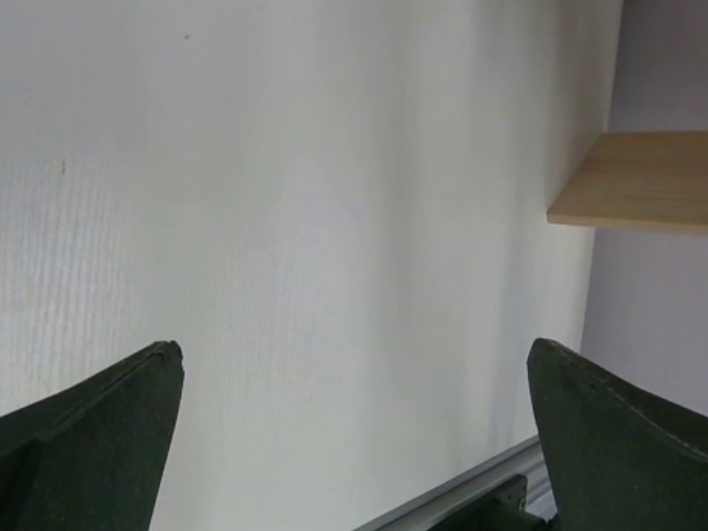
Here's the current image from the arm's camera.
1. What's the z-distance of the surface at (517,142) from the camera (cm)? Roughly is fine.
64
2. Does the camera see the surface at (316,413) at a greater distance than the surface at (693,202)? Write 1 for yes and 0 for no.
0
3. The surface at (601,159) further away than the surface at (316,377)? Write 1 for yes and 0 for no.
1
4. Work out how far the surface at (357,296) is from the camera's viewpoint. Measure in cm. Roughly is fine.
47
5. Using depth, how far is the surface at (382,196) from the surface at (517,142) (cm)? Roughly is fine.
24
